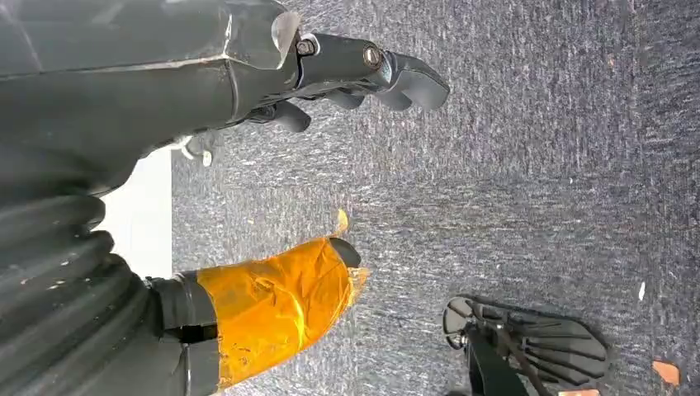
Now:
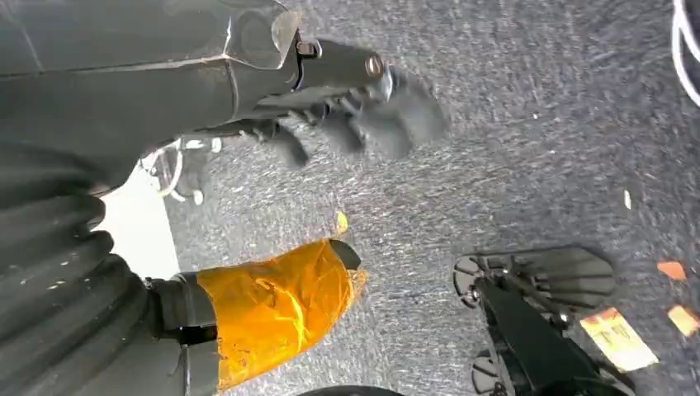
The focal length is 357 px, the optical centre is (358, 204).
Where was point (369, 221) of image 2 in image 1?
[373, 233]
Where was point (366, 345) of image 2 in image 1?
[340, 350]
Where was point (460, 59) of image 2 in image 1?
[509, 101]
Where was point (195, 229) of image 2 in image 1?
[196, 189]
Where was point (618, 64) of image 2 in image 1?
[673, 154]
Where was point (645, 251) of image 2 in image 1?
[645, 345]
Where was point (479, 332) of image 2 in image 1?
[454, 371]
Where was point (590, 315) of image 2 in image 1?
[571, 390]
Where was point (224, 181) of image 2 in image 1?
[236, 151]
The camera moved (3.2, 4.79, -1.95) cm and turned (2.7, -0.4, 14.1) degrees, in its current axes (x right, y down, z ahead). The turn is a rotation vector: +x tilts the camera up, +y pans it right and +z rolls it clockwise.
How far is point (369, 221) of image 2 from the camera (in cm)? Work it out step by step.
Match in image 1: (373, 233)
Lens distortion: small
Without the rotation = (373, 233) rotated by (-2.7, 0.4, -14.1) degrees = (384, 245)
Disparity in y = 245 − 221 = 24 px
Pixels from centre = 245 − 204 = 41 px
Depth = (focal length × move down − pixels from centre × move ahead) / disparity = (357 × 4.79 − 41 × (-1.95)) / 24 = (1710.03 − (-79.95)) / 24 = 1789.98 / 24 = 74.6 cm
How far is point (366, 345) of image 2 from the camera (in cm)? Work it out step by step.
Match in image 1: (340, 350)
Lens distortion: small
Without the rotation = (340, 350) rotated by (-2.7, 0.4, -14.1) degrees = (381, 370)
Disparity in y = 370 − 345 = 25 px
Pixels from centre = 370 − 204 = 166 px
Depth = (focal length × move down − pixels from centre × move ahead) / disparity = (357 × 4.79 − 166 × (-1.95)) / 25 = (1710.03 − (-323.7)) / 25 = 2033.73 / 25 = 81.3 cm
